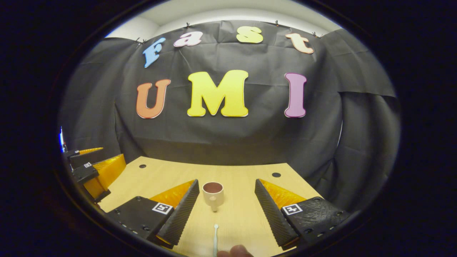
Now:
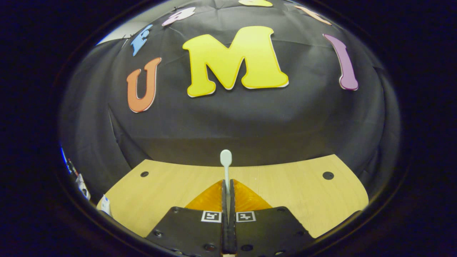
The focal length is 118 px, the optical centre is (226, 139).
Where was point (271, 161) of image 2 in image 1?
[235, 162]
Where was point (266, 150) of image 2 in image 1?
[231, 154]
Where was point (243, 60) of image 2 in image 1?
[224, 97]
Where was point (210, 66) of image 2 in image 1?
[204, 98]
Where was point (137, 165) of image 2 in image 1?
[134, 160]
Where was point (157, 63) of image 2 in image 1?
[167, 84]
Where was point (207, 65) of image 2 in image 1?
[202, 97]
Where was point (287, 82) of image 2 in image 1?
[247, 114]
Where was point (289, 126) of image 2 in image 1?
[247, 140]
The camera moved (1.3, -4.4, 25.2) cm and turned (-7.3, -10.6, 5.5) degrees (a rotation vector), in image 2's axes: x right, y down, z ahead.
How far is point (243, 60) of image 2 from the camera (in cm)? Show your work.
Same point in image 1: (224, 97)
Lens distortion: too large to triangulate
Depth ~ 28.8 cm
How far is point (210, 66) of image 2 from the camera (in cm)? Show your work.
Same point in image 1: (204, 98)
Lens distortion: too large to triangulate
Depth ~ 31.9 cm
